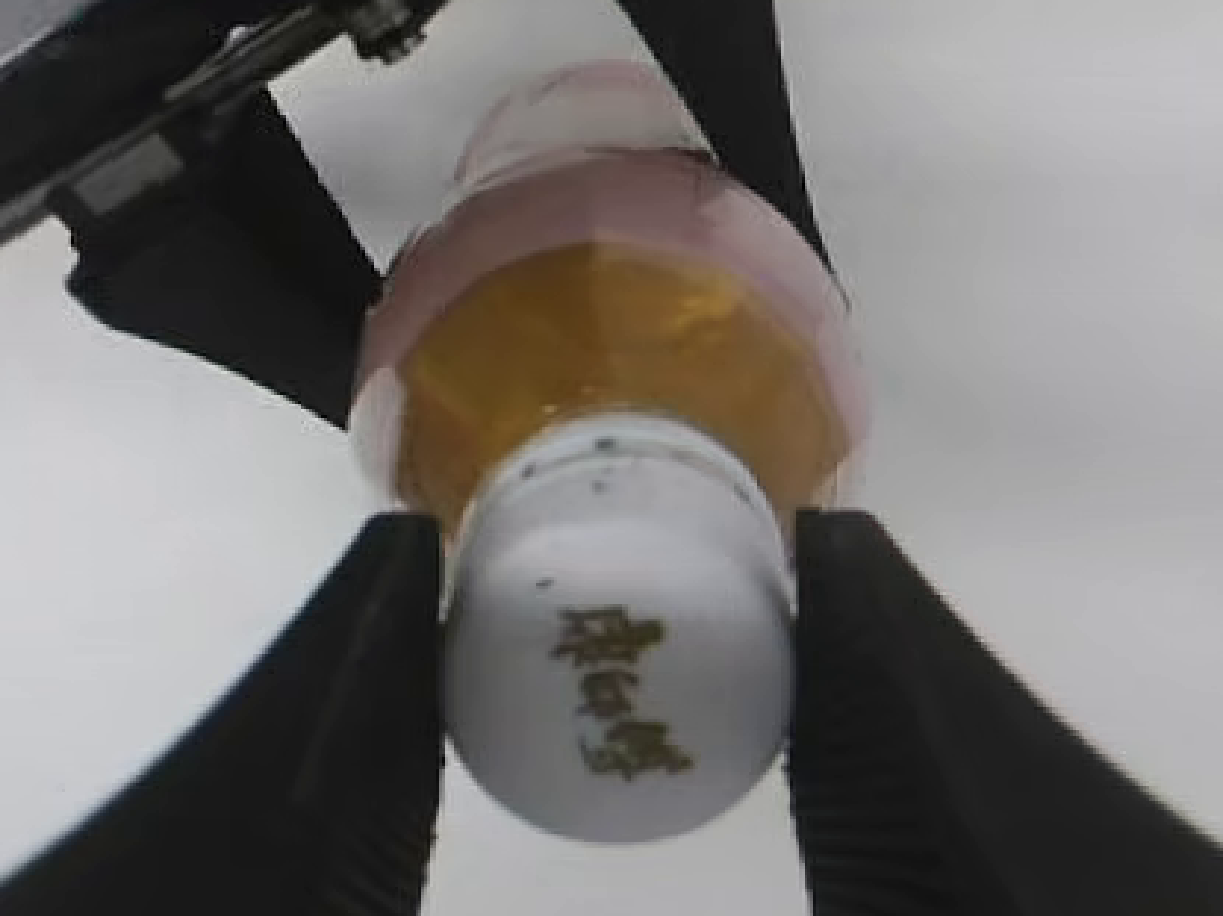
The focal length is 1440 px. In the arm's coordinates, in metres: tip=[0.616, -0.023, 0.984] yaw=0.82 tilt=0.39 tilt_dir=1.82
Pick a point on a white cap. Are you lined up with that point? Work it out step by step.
White cap: at (617, 664)
Spot straight below the gripper: (624, 618)
Error right in the image: about -0.003 m
Error up in the image: about 0.000 m
Image right, in the arm's axes = (cos(yaw), sin(yaw)) = (cos(0.82), sin(0.82)) = (0.682, 0.731)
Image up, in the arm's axes = (-sin(yaw), cos(yaw)) = (-0.731, 0.682)
Move = error right * image right + error up * image up = -0.003 * (0.682, 0.731) + 0.000 * (-0.731, 0.682) = (-0.002, -0.002) m
Target = tip + move = (0.616, -0.023) + (-0.002, -0.002) = (0.614, -0.025) m
Distance to move = sqrt((-0.002)^2 + (-0.002)^2) = 0.003 m
Lined up (within 0.02 m)? 0.003 < 0.02, so yes
